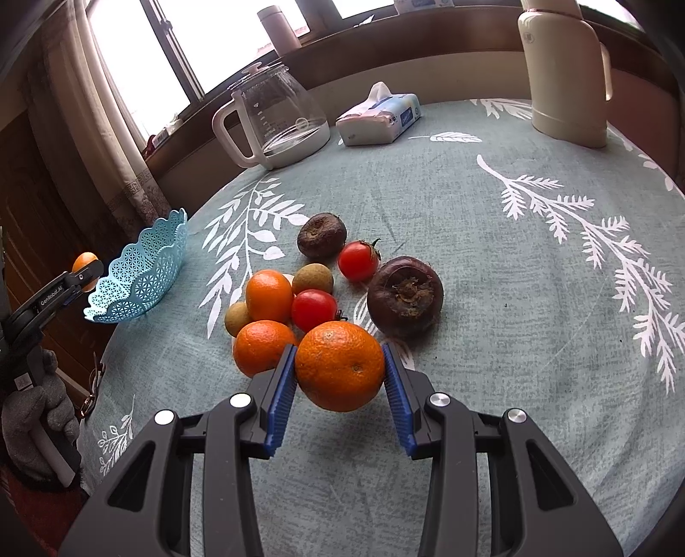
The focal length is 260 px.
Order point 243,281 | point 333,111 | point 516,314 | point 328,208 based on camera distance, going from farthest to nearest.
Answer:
point 333,111 > point 328,208 > point 243,281 > point 516,314

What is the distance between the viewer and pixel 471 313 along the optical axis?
136 mm

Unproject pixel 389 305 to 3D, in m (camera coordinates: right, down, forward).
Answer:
(0.025, 0.012, 0.135)

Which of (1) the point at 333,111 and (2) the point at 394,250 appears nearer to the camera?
(2) the point at 394,250

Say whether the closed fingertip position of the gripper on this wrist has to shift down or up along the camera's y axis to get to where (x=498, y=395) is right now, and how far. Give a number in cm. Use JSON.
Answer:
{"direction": "down", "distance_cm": 1.8}

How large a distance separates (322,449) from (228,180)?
89.6cm

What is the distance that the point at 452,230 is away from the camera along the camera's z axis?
184 mm

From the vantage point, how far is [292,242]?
0.834 ft

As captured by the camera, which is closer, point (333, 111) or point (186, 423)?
point (186, 423)

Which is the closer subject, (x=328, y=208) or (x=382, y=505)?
(x=382, y=505)

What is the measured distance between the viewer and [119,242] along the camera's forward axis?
1.06 m

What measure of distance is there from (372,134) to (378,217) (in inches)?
7.89

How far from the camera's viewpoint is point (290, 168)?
41.4 centimetres

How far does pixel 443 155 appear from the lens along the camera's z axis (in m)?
0.26

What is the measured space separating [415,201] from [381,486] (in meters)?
0.22

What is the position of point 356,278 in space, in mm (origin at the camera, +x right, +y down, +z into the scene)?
(11, -3, 181)

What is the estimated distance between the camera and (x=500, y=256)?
0.497ft

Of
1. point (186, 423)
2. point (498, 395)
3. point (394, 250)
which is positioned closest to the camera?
point (186, 423)

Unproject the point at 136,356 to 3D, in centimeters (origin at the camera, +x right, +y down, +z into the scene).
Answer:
(-23.5, 8.5, 22.8)

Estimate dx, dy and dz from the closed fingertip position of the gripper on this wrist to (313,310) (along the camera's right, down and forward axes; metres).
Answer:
(-0.017, -0.020, 0.028)

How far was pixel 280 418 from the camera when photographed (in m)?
0.08

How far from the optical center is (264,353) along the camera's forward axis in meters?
0.14

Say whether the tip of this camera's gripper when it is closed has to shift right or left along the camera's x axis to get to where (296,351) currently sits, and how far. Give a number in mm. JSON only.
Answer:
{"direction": "left", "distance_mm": 20}

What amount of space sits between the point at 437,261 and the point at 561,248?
95 mm

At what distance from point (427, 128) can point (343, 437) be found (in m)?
0.41

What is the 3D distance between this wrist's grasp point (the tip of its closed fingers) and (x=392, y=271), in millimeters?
52

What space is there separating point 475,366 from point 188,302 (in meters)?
0.28
